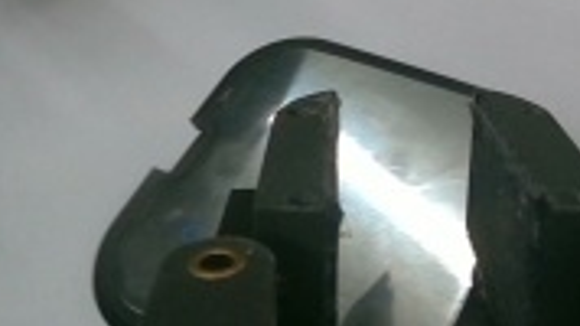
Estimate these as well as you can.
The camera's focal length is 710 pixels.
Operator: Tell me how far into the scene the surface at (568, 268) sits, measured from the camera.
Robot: 3.0 inches
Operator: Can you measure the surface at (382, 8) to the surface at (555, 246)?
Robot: 8.4 inches
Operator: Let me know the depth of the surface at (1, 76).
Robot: 12.5 inches
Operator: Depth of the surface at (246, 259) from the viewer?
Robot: 2.9 inches
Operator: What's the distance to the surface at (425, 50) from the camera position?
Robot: 10.2 inches
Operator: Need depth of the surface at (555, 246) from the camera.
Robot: 3.0 inches
